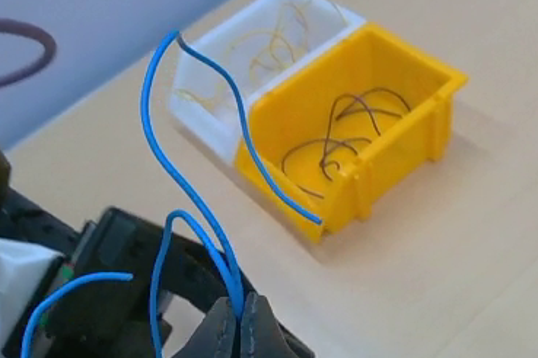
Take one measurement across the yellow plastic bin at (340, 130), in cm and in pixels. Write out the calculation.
Real span: about 12.8 cm
Opposite edges: (305, 65), (398, 181)
Span in the image = sqrt((398 - 305)^2 + (181 - 65)^2) = 149 px
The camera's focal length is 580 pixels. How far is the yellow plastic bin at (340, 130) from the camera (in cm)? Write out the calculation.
Distance = focal length * real span / span in the image = 580 * 12.8 / 149 = 49.8 cm
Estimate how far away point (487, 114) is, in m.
0.54
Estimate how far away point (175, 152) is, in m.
0.61
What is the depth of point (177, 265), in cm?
25.6
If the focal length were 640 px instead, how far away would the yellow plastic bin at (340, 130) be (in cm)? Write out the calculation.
Distance = focal length * real span / span in the image = 640 * 12.8 / 149 = 55.0 cm
